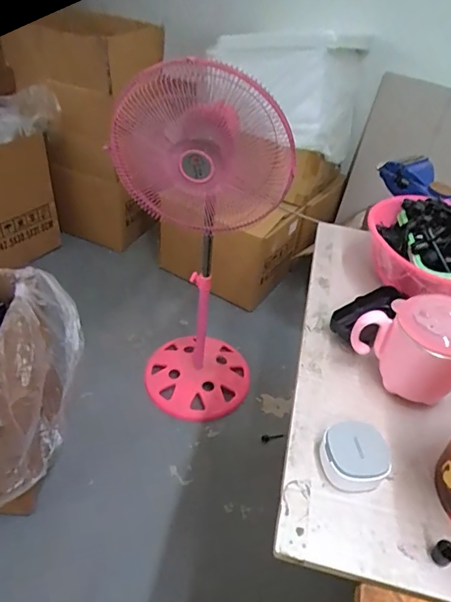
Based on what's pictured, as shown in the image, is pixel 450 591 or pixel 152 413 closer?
pixel 450 591

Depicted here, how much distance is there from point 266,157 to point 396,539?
0.69 meters

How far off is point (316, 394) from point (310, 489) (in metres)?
0.10

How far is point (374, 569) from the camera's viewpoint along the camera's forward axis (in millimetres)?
348

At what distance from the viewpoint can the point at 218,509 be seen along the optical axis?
3.591 ft

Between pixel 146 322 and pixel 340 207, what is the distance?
860 mm

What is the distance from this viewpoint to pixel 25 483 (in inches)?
36.84

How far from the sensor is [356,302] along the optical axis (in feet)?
1.76

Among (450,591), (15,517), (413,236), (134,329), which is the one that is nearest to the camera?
(450,591)

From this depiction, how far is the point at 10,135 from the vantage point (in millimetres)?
1493

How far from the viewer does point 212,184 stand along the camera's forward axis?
86.2cm

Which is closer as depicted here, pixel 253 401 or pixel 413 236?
pixel 413 236

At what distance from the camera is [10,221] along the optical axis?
5.076 feet

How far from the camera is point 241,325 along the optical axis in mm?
1556

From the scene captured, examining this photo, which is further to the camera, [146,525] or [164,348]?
[164,348]

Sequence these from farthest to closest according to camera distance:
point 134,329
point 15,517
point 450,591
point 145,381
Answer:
1. point 134,329
2. point 145,381
3. point 15,517
4. point 450,591

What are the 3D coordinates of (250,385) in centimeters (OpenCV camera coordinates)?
(7.2, 24.2, 132.6)

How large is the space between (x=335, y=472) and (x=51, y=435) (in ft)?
2.56

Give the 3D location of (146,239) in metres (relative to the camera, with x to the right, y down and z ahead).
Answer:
(-0.293, -0.229, 1.706)

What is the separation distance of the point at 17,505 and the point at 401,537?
0.95m

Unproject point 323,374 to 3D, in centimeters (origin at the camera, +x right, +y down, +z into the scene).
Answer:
(10.4, 7.7, 48.6)

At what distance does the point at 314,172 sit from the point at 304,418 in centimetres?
112.5

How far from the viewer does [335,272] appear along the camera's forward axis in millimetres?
620
